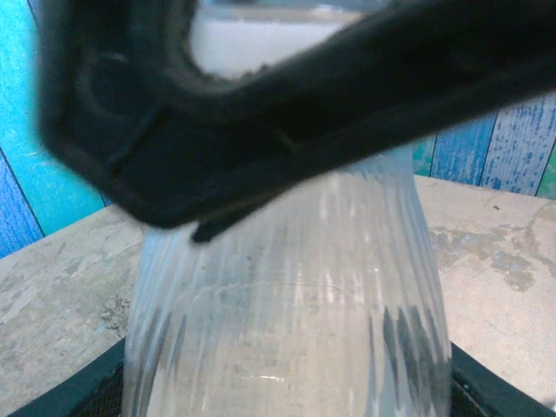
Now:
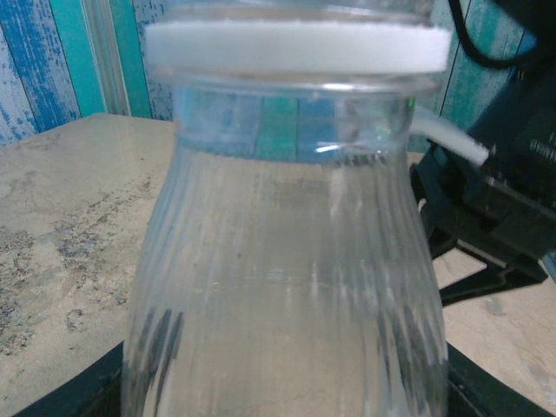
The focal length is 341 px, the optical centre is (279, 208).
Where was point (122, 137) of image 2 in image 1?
hidden
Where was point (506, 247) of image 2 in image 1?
out of view
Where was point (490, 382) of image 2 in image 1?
on the gripper
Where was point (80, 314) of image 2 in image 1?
[238, 369]
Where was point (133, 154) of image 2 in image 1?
hidden
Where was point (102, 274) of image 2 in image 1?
[254, 327]
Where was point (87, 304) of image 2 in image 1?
[243, 359]
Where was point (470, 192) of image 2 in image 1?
out of view
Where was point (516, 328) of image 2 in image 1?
out of view
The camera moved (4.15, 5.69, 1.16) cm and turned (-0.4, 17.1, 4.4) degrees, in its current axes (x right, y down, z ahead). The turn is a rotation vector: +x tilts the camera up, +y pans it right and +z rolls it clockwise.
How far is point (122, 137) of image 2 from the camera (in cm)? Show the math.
In image 1: hidden, so can't triangulate
Estimated depth ≈ 55.5 cm
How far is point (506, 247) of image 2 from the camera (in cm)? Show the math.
In image 1: out of view, so can't triangulate
Estimated depth ≈ 15.6 cm
